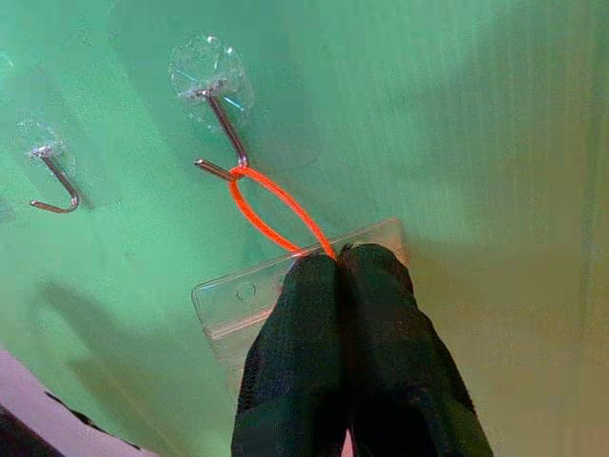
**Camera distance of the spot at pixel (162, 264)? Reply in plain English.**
The camera is 15.7 centimetres from the spot at pixel (162, 264).

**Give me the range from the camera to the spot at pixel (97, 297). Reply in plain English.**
About 20.4 centimetres from the camera.

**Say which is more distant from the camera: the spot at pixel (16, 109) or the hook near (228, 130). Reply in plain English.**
The spot at pixel (16, 109), it's more distant.

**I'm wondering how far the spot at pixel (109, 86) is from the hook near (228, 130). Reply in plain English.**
roughly 4.1 centimetres

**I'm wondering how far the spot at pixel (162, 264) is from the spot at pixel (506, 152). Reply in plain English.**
The distance is about 13.0 centimetres.

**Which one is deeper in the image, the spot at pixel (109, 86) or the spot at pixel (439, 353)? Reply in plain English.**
the spot at pixel (109, 86)

